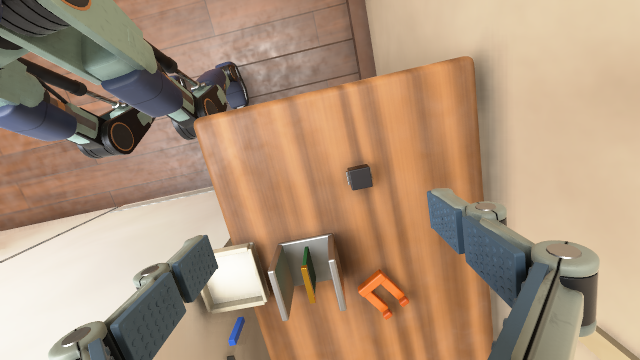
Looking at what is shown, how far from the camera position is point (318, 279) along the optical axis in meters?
0.427

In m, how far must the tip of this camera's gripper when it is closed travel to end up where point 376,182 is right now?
0.243

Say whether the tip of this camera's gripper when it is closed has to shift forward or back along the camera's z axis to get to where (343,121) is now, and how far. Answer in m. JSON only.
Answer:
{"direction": "forward", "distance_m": 0.204}

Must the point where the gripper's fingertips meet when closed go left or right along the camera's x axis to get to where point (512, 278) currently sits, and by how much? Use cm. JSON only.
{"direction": "right", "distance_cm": 6.8}

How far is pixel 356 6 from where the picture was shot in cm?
98.9

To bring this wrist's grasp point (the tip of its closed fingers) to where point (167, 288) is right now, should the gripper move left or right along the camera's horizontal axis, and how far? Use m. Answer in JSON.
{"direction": "left", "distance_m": 0.071}

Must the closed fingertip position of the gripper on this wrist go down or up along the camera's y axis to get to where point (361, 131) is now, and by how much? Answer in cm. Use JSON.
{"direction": "up", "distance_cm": 10.0}

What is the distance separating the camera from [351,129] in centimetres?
37.4

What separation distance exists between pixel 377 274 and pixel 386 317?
0.073 metres

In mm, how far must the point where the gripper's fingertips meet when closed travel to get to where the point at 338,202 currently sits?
236

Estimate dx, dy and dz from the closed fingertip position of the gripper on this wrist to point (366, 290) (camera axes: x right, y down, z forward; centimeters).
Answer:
(7.5, 14.3, 25.5)

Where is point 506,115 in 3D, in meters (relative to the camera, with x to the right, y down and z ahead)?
(0.243, -0.084, 0.347)

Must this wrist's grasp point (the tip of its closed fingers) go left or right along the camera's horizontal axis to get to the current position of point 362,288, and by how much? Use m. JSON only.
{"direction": "right", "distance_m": 0.069}

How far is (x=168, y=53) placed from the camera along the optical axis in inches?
43.10

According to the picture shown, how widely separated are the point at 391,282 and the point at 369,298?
45mm

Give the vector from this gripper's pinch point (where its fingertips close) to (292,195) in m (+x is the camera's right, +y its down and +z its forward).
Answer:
(-0.040, -0.009, 0.233)

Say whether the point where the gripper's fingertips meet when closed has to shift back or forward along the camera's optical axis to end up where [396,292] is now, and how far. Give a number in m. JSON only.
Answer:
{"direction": "forward", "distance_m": 0.259}

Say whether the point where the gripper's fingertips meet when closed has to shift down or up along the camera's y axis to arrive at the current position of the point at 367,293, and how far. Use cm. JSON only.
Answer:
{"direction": "down", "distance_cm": 14.9}

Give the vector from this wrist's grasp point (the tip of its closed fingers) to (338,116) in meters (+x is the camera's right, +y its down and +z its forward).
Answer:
(0.027, -0.120, 0.203)

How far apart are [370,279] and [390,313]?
6.4 centimetres
